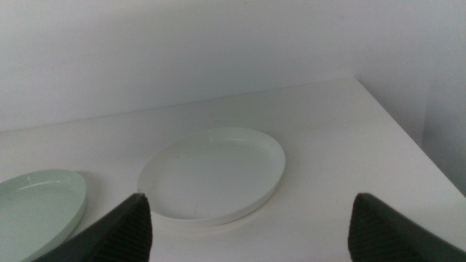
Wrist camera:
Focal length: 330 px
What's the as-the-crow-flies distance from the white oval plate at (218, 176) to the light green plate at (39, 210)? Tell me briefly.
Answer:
About 22.6 centimetres, straight-line.
